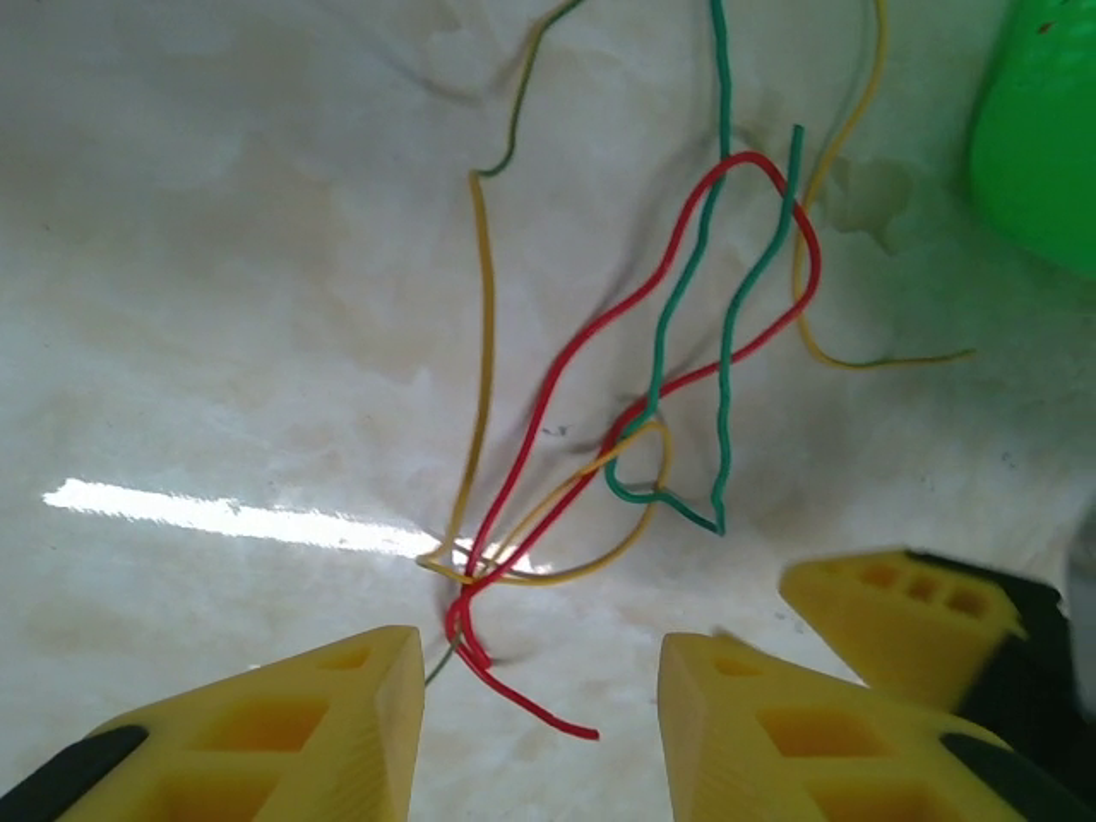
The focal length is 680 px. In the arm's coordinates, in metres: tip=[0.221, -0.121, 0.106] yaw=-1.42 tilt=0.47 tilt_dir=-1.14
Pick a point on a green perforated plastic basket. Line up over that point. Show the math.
Green perforated plastic basket: pixel (1033, 153)
Where the gripper would land: (379, 441)
Gap right in the picture ~ 0.191 m
Gap up in the picture ~ 0.073 m
Picture right, in the arm's axes = (cos(yaw), sin(yaw)) = (cos(-1.42), sin(-1.42)) = (0.150, -0.989)
Picture up, in the arm's axes = (-sin(yaw), cos(yaw)) = (0.989, 0.150)
Move = gap right * picture right + gap up * picture up = 0.191 * (0.150, -0.989) + 0.073 * (0.989, 0.150) = (0.101, -0.178) m
Target = tip + move = (0.221, -0.121) + (0.101, -0.178) = (0.322, -0.299) m
Distance to move = sqrt(0.101**2 + (-0.178)**2) = 0.205 m
Lined up before moving (within 0.02 m)? 0.205 >= 0.02, so no
